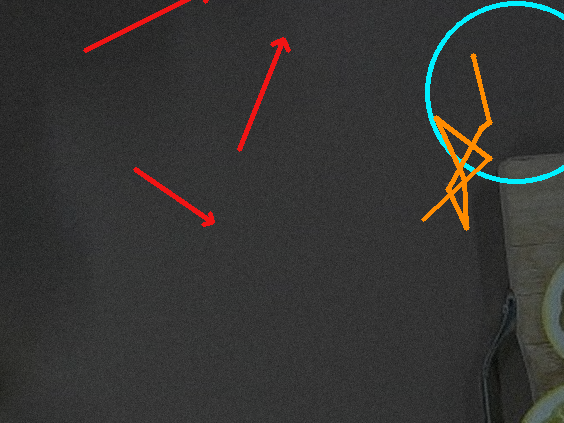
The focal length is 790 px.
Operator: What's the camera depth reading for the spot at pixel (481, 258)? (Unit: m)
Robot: 0.359 m
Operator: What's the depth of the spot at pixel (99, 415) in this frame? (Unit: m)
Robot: 0.367 m
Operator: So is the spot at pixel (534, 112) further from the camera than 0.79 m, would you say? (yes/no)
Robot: No
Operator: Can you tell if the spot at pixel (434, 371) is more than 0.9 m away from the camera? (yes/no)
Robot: No
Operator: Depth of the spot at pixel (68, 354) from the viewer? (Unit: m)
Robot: 0.372 m
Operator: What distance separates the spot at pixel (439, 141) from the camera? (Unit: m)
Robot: 0.368 m
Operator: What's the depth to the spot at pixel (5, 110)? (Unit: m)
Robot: 0.390 m
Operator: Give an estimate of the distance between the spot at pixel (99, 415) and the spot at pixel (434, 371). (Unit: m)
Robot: 0.156 m
